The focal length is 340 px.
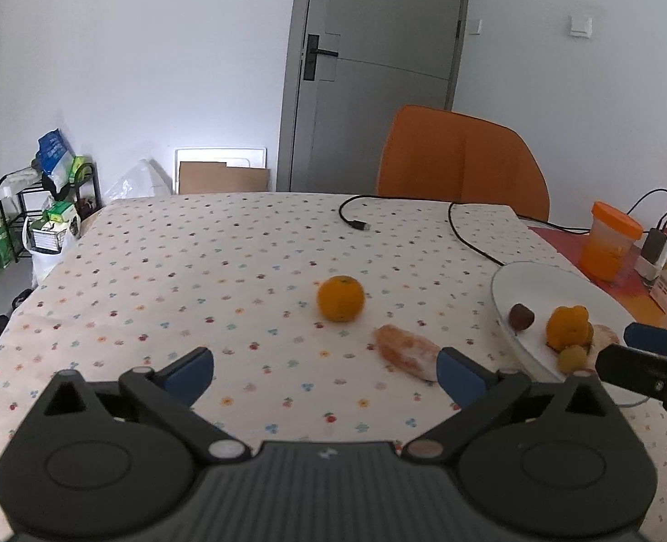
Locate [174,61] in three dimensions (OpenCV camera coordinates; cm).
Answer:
(-75.2, -99.7, 125.4)

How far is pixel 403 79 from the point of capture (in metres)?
1.496

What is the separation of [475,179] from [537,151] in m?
0.567

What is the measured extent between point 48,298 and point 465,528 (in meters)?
0.359

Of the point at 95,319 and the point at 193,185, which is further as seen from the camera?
the point at 193,185

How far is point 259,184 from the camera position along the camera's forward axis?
160.1 cm

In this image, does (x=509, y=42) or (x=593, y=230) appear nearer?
(x=593, y=230)

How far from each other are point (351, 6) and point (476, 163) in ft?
3.733

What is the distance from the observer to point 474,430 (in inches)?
2.54

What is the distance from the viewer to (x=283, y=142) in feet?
5.161

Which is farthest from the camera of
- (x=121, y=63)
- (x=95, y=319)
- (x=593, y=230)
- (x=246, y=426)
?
(x=121, y=63)

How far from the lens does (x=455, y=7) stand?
4.245 ft

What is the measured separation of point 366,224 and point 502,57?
4.394ft

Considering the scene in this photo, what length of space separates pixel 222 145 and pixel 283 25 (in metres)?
0.673

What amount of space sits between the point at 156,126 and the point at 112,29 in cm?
61.2

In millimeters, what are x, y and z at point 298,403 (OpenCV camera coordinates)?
(-22, 85, 206)

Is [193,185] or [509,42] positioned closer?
[509,42]

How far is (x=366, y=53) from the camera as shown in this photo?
139.6 centimetres

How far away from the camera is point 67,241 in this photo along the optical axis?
116.2 centimetres

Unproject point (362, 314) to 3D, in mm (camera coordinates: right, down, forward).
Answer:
(25, 37, 290)

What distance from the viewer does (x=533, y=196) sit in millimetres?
728

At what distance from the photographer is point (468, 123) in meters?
0.746

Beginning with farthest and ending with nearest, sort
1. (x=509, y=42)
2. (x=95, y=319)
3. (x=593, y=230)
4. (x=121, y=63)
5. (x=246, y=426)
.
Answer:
(x=121, y=63)
(x=509, y=42)
(x=593, y=230)
(x=95, y=319)
(x=246, y=426)
